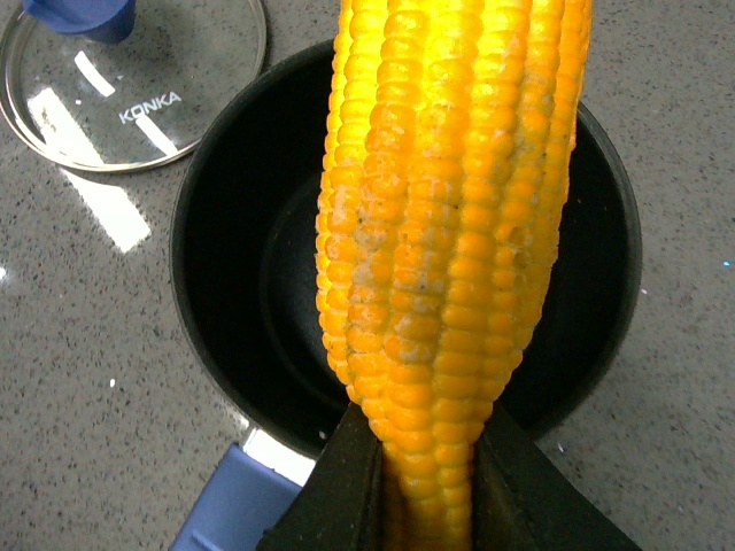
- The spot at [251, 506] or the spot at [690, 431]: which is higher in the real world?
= spot at [251, 506]
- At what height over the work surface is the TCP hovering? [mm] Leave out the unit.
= 126
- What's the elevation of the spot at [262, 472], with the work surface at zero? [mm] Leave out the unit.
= 81
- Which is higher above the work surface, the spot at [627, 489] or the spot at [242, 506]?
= spot at [242, 506]
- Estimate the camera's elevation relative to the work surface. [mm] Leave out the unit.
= 229
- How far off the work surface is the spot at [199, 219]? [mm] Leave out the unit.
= 66
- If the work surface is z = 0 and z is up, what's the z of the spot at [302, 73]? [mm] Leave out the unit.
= 73
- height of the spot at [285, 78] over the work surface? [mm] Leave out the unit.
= 75
